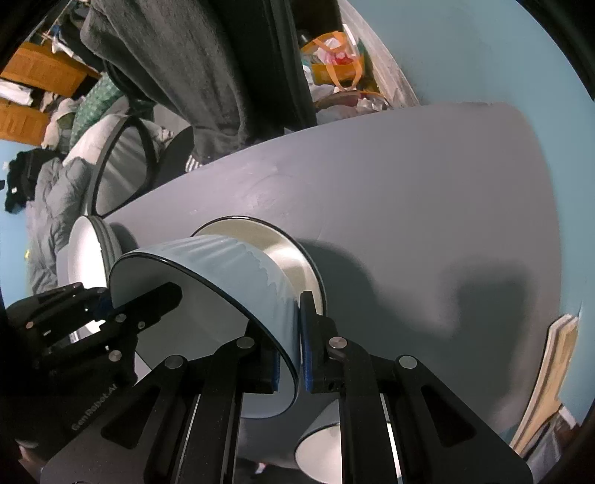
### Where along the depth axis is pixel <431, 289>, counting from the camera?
0.163 metres.

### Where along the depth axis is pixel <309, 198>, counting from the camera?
0.191 metres.

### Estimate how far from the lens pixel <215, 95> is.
0.308 metres.

